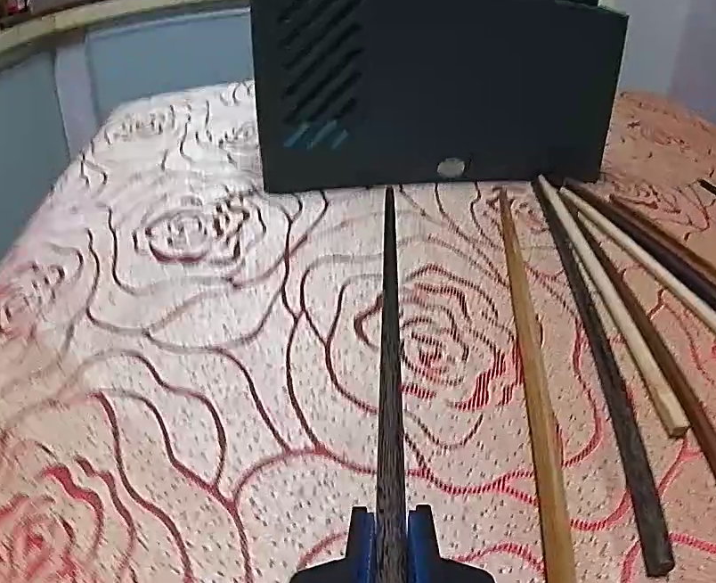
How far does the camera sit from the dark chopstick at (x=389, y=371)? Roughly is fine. It's about 18 centimeters away.
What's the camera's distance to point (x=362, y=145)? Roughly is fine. It's about 29 centimeters away.
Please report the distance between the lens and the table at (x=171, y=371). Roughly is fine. Approximately 18 centimeters.
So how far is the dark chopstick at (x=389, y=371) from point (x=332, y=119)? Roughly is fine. Best guess: 16 centimeters.
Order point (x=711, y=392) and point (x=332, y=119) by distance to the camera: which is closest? Point (x=711, y=392) is in front.
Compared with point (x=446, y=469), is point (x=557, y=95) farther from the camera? Yep
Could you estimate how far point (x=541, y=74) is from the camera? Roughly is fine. 28 centimeters.
